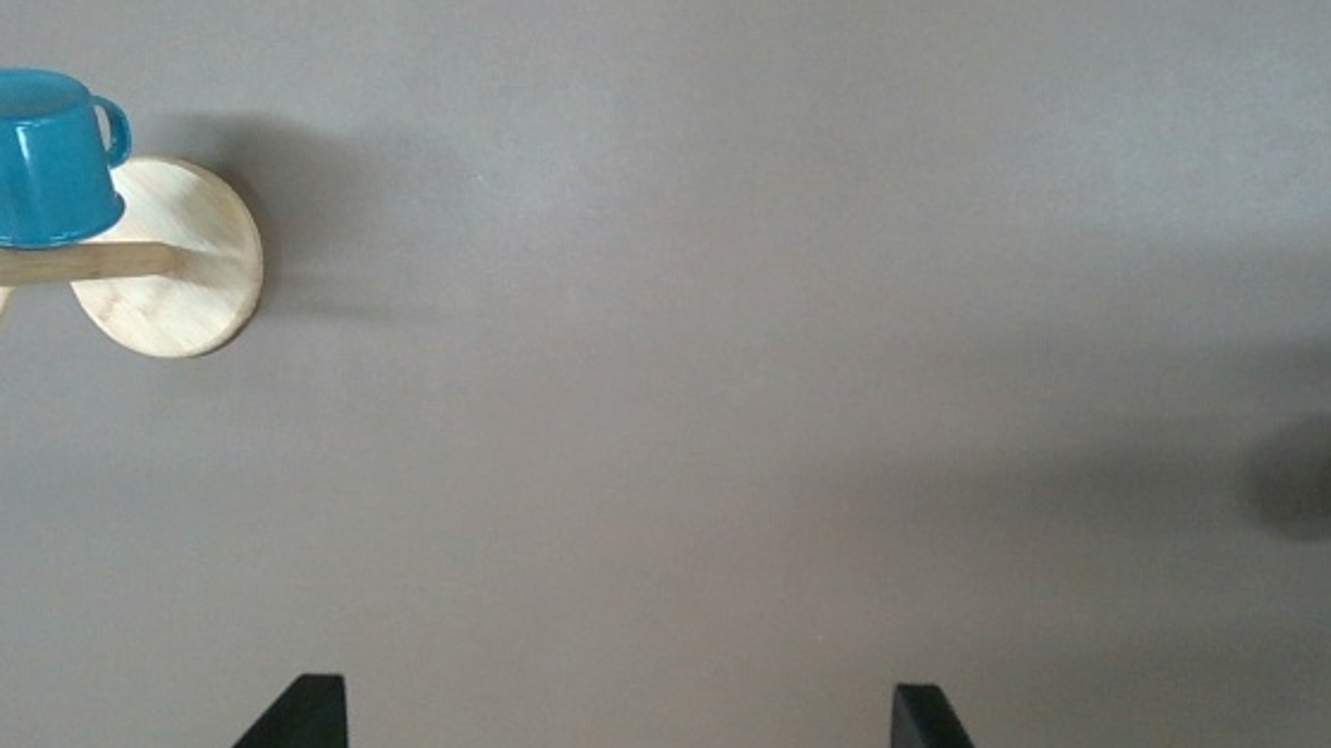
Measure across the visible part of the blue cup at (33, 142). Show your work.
Actual size ≈ 8.9 cm
Endpoints: (33, 70), (33, 247)
Size in pixels = 247 - 70 = 177 px
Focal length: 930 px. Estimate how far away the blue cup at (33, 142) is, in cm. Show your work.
Distance = focal length * actual size / size in pixels = 930 * 8.9 / 177 = 46.8 cm
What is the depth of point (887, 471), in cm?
60.6
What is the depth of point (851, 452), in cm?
60.6
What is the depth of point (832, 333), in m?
0.594
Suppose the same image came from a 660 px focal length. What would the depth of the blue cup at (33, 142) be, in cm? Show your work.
Distance = focal length * actual size / size in pixels = 660 * 8.9 / 177 = 33.2 cm
